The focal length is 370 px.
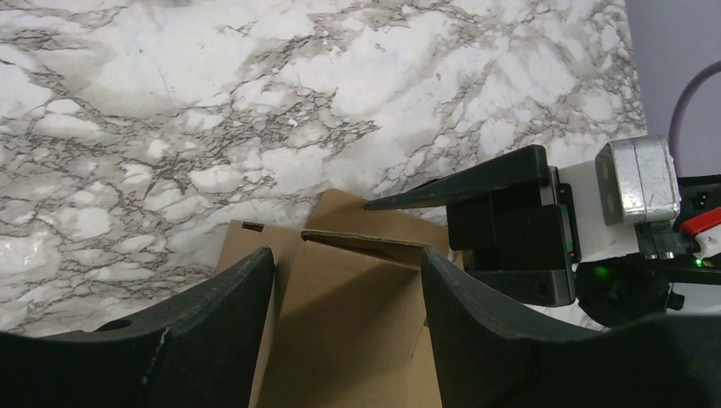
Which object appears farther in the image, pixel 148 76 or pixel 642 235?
pixel 148 76

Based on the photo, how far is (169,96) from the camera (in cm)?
28.3

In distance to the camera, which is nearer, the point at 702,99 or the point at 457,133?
the point at 457,133

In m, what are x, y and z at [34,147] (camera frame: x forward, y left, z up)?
(0.242, 0.219, 0.040)

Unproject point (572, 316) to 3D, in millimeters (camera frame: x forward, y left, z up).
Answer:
(528, -302, -157)

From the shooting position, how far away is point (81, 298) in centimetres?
25.3

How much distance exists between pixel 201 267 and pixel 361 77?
0.230 m

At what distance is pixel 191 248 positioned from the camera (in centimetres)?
28.8

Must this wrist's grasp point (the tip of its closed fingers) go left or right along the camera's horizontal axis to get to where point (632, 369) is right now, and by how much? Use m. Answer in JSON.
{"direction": "right", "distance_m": 0.035}

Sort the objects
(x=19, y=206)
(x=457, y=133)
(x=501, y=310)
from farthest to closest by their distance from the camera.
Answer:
(x=457, y=133) → (x=19, y=206) → (x=501, y=310)

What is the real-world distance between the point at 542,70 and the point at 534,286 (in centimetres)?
40.2

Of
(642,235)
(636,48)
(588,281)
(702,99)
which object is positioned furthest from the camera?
(636,48)

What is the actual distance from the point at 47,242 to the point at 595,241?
350 millimetres

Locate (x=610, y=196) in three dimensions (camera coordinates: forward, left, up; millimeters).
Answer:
(195, -131, 6)

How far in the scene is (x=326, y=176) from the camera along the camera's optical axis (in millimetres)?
345

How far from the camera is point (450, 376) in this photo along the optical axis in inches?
3.90

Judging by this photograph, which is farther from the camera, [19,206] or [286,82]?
[286,82]

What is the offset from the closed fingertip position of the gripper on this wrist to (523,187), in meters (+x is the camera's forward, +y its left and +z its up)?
(0.091, -0.111, 0.032)

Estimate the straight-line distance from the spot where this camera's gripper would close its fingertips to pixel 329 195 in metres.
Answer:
0.198

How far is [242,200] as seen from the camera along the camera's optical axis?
0.308m

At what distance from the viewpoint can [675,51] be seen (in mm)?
612

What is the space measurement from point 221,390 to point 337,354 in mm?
64

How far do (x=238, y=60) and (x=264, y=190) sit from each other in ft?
0.366

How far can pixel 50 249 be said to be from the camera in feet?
0.805

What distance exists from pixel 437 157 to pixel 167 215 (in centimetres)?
27.4

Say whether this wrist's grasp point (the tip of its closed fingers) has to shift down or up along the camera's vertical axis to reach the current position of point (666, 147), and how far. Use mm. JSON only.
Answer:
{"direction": "up", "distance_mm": 48}

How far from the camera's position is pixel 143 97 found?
27.4cm
